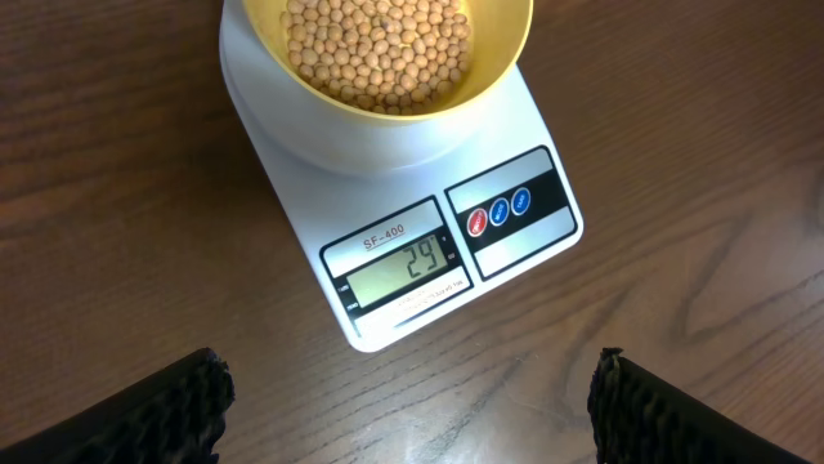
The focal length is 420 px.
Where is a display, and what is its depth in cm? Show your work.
Location: (416, 259)
Edges: (353, 292), (441, 249)
Span in the image = √((441 − 353)² + (292 − 249)²) = 98 px
True span ≈ 5.2 cm
Depth = focal length × true span / span in the image = 420 × 5.2 / 98 = 22.3 cm
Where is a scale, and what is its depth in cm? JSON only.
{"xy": [419, 232], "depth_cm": 22.5}
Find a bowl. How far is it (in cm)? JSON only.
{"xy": [493, 40], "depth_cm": 19.7}
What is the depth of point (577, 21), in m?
0.28
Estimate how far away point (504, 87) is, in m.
0.24
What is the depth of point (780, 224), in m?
0.30
